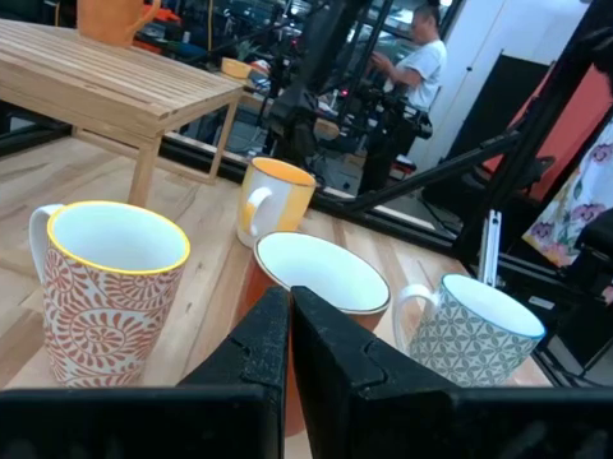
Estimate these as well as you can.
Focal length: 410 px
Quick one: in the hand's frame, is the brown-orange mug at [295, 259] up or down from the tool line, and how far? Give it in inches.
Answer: The TCP, moving up or down in the end effector's frame to center on the brown-orange mug at [295, 259], needs to go 2.3 inches down.
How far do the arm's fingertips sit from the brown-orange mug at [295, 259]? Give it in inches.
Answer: The straight-line distance between the gripper tips and the brown-orange mug at [295, 259] is 7.0 inches.
